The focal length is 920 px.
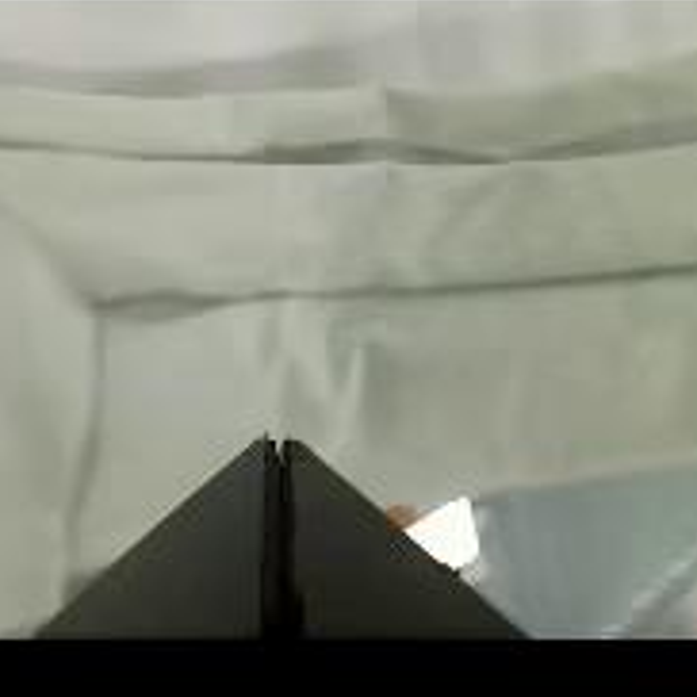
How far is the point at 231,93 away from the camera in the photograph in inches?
13.43

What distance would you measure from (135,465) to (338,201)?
0.136 metres

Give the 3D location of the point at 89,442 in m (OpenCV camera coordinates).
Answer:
(-0.086, 0.031, 0.302)

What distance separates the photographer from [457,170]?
16.36 inches

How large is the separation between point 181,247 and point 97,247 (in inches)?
1.28

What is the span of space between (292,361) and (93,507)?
97 millimetres

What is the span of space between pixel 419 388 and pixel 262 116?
13.8cm

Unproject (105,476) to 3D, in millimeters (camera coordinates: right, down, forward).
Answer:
(-81, 43, 305)

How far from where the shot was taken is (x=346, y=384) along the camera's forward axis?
0.382m

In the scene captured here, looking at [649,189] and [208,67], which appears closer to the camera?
[208,67]

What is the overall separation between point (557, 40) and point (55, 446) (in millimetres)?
322

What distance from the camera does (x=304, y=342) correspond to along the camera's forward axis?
364 mm

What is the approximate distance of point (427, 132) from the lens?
407 millimetres

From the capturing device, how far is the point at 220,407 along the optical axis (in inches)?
13.22

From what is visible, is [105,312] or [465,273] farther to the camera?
[465,273]

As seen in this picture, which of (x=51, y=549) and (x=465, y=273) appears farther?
(x=465, y=273)

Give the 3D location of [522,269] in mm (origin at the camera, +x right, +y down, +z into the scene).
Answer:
(82, -37, 438)

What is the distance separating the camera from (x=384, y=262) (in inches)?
15.39

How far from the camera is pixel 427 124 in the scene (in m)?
0.406

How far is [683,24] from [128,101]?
13.35 inches

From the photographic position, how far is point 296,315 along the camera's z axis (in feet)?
1.185
